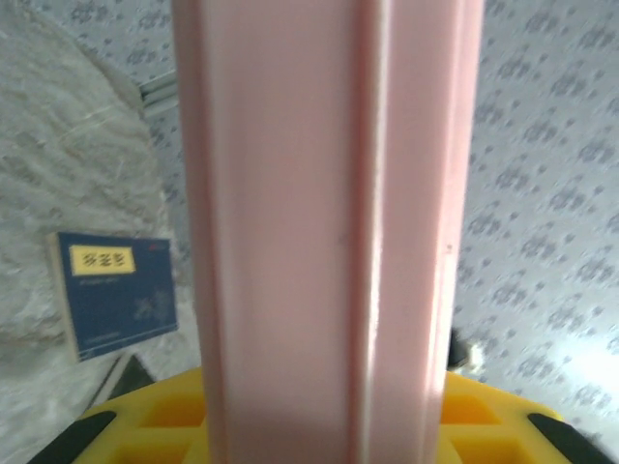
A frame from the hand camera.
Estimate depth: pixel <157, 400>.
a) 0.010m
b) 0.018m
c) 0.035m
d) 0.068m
d
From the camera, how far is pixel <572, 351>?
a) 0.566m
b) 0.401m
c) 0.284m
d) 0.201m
a
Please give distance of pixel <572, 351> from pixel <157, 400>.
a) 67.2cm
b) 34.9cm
a
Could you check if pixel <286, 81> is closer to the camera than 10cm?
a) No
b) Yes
b
